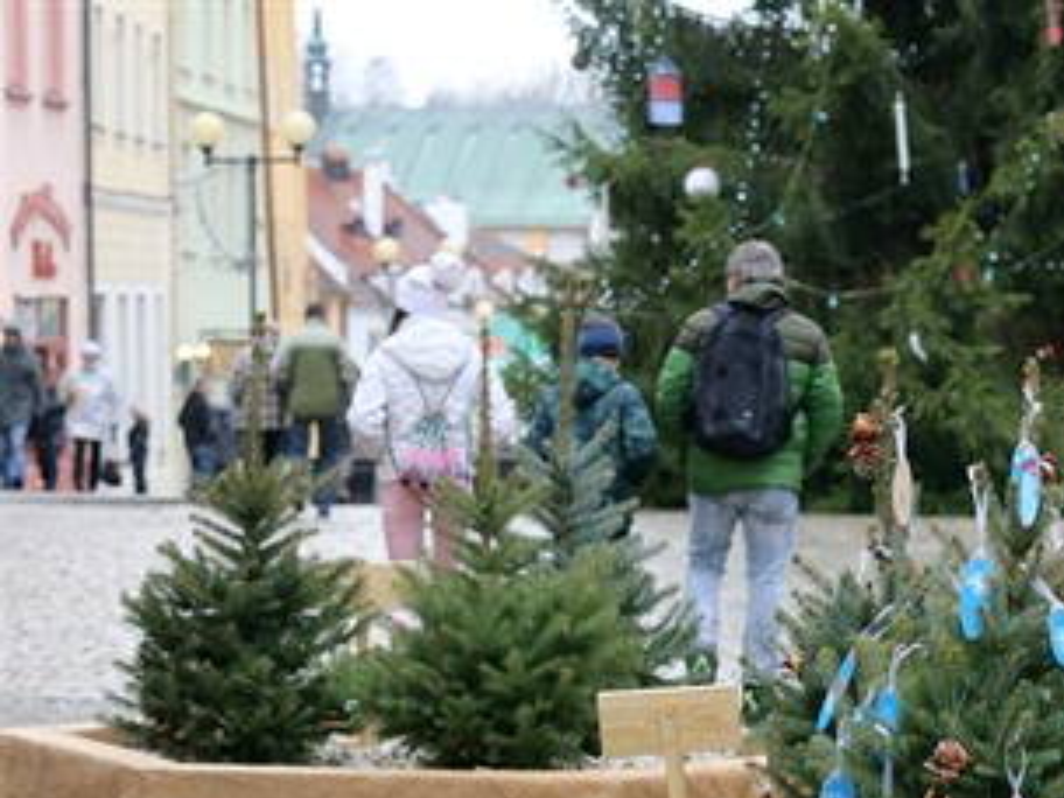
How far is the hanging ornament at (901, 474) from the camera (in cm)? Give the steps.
Opposite edges: (901, 408), (901, 527)
Real size ~ 24.7 cm
Apparent size = 527 - 408 = 119 px
Focal length ~ 4620 px
Depth = focal length * real size / apparent size = 4620 * 24.7 / 119 = 958.9 cm
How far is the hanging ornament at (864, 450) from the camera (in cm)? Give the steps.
Opposite edges: (872, 413), (862, 480)
Real size ~ 14.2 cm
Apparent size = sqrt((872 - 862)**2 + (480 - 413)**2) = 68 px
Depth = focal length * real size / apparent size = 4620 * 14.2 / 68 = 964.8 cm
